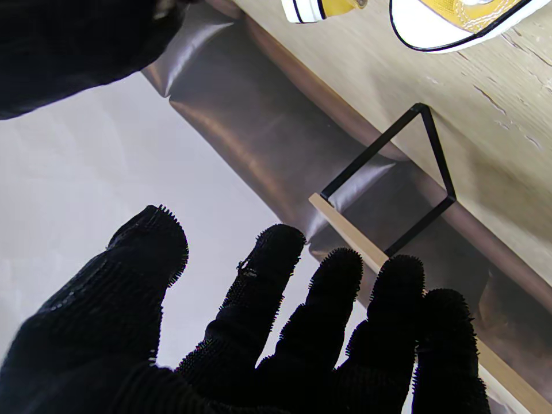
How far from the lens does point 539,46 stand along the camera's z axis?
8.25 inches

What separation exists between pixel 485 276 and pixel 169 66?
67.8cm

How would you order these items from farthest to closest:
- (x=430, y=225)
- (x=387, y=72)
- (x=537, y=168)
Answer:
(x=430, y=225), (x=387, y=72), (x=537, y=168)

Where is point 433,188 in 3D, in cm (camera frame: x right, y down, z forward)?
(24.5, -2.8, 50.7)

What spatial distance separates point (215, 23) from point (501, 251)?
0.65m

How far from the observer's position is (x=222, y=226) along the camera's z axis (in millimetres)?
575

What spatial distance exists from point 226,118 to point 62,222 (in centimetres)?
39.4

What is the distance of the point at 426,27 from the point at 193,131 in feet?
1.63

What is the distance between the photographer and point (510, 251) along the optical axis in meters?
0.47

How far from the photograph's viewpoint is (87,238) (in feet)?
2.00

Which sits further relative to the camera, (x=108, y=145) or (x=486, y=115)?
(x=108, y=145)

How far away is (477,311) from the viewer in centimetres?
46.6

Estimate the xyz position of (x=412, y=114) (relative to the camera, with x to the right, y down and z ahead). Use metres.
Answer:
(0.154, -0.105, 0.370)

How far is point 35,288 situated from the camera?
0.60 meters

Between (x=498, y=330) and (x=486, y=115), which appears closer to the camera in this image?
(x=486, y=115)

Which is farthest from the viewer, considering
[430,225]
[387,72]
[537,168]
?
[430,225]

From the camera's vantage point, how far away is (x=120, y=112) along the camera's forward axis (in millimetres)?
642

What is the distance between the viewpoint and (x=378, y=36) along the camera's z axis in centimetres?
34.2

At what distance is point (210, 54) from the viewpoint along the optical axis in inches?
24.96

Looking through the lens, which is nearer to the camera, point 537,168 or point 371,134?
point 537,168

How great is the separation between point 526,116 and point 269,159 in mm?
386

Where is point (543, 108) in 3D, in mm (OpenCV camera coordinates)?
(197, -72, 243)

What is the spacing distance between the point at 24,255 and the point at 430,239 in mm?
765
